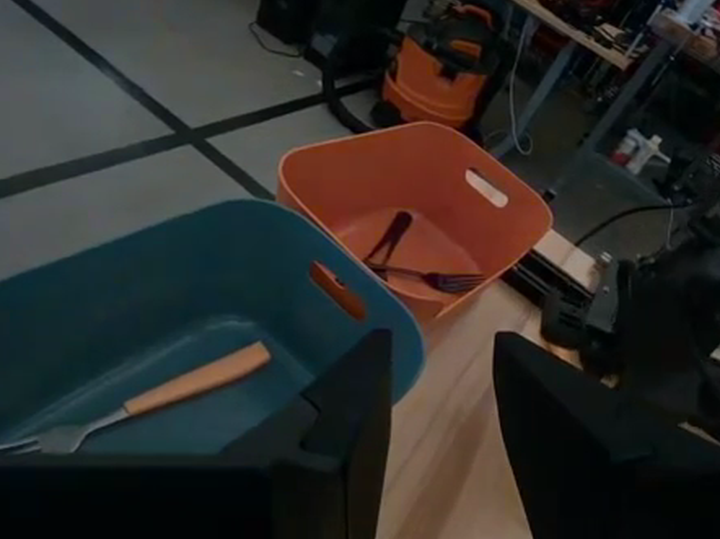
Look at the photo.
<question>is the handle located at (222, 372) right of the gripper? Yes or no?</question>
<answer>no</answer>
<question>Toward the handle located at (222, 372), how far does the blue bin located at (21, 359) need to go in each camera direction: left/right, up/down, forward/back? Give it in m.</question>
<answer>0.083 right, 0.026 down, 0.096 forward</answer>
